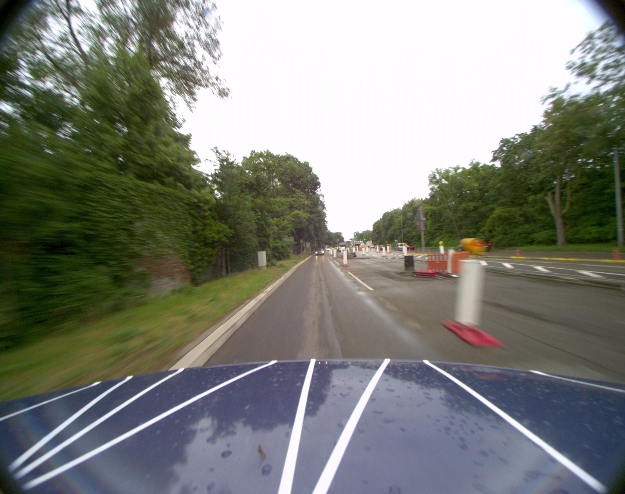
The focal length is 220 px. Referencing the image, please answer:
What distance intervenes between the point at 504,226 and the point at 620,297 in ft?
91.6

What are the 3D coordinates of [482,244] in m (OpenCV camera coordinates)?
(21.36, -0.56, 27.81)

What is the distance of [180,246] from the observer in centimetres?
898

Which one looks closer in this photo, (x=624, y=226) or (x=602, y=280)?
(x=602, y=280)

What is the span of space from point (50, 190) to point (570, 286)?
1513 cm

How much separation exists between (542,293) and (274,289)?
348 inches

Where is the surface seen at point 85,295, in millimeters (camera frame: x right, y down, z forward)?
(-5672, 1150, 5459)

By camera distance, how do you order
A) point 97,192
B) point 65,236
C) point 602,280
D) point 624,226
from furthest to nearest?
point 624,226
point 602,280
point 97,192
point 65,236

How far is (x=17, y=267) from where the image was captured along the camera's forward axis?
4923mm

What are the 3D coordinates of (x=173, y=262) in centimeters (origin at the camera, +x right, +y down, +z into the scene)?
(-548, 50, 861)

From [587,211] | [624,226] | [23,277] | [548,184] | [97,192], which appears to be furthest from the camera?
[548,184]

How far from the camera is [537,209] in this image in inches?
991

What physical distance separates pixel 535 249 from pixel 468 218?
14.5 meters

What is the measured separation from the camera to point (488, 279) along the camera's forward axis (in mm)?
9624

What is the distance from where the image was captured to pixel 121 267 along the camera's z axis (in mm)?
7005

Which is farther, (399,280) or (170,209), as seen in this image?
(399,280)

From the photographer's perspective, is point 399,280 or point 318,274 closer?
point 399,280

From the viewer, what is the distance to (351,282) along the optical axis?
1047 centimetres

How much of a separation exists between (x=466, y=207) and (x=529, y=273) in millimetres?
27850

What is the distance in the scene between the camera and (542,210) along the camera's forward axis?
2718 centimetres

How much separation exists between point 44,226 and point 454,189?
44.0 meters

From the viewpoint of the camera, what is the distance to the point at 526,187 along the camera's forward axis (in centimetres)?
2841

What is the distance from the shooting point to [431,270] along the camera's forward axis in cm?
1170
